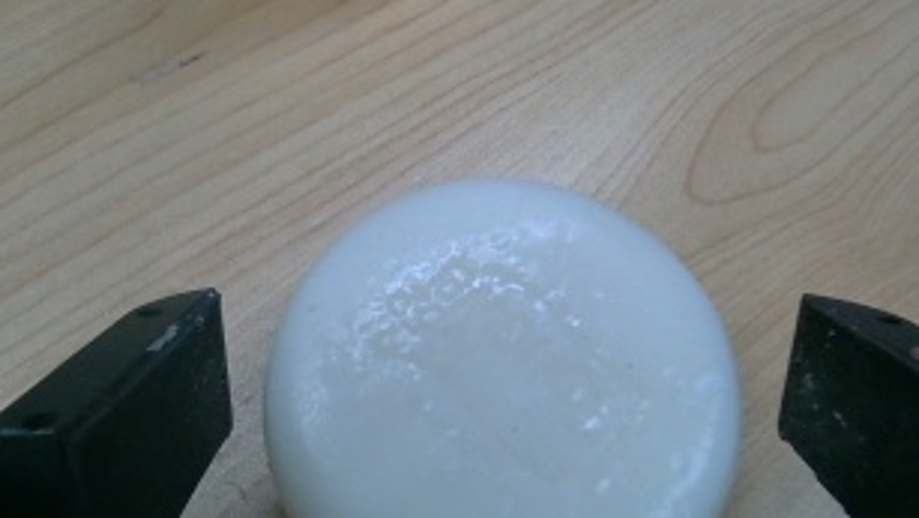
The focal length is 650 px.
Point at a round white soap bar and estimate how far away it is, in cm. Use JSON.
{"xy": [504, 408], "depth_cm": 8.4}
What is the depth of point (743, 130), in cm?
14.6
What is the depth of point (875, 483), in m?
0.08
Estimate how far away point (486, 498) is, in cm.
7.9
